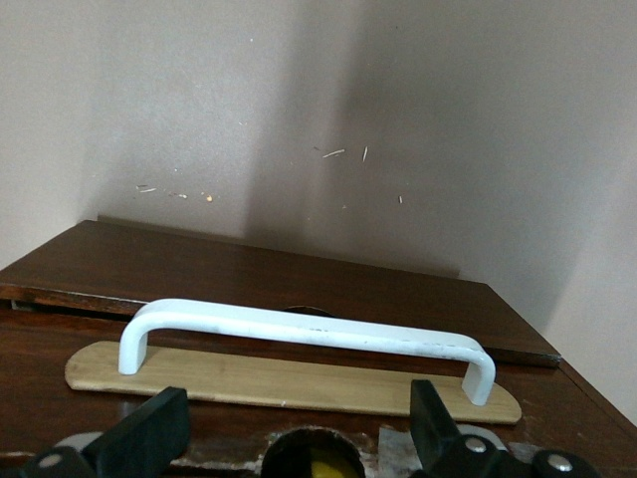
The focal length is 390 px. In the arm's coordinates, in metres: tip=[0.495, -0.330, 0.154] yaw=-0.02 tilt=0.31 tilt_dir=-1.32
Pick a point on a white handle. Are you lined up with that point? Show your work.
White handle: at (310, 333)
Where the gripper would land: (293, 296)
Gap right in the picture ≈ 0.007 m
Gap up in the picture ≈ 0.024 m, ignoring height (the point only appears below the landing spot because of the viewpoint)
Picture right, in the arm's axes = (cos(yaw), sin(yaw)) = (cos(-0.02), sin(-0.02)) = (1.000, -0.020)
Picture up, in the arm's axes = (-sin(yaw), cos(yaw)) = (0.020, 1.000)
Move = gap right * picture right + gap up * picture up = 0.007 * (1.000, -0.020) + 0.024 * (0.020, 1.000) = (0.007, 0.024) m
New position = tip + move = (0.495, -0.330) + (0.007, 0.024) = (0.502, -0.306) m
Distance to move = sqrt(0.007^2 + 0.024^2) = 0.025 m
Lined up (within 0.02 m)? 0.025 >= 0.02, so no
